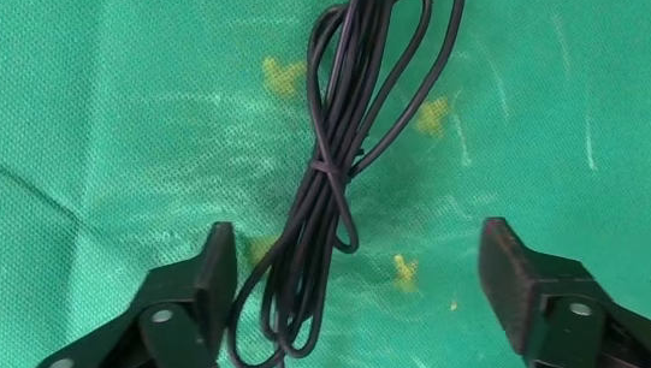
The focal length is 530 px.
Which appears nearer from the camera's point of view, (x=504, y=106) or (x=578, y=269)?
(x=578, y=269)

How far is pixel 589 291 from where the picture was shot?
0.379 ft

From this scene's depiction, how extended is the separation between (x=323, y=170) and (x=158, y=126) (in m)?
0.050

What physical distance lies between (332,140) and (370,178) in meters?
0.023

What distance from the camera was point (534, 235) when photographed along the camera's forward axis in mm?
201

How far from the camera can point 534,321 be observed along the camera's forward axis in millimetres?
117

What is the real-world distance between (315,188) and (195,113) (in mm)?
42

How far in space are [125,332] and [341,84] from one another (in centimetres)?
9.4

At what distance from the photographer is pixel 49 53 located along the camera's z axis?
14.5cm

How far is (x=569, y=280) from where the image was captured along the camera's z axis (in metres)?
0.120

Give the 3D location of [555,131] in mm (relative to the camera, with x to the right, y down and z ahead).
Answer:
(86, -19, 197)

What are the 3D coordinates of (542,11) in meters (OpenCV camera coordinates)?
(0.076, -0.061, 0.189)

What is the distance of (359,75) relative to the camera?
163 millimetres

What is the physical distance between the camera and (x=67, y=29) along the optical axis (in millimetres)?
146

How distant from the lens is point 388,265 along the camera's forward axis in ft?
0.607

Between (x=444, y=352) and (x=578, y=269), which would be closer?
(x=578, y=269)

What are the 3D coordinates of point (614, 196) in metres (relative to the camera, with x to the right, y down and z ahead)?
(0.116, 0.005, 0.209)

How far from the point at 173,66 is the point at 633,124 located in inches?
6.84

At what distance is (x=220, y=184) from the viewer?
0.163m

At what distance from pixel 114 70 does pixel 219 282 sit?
69mm
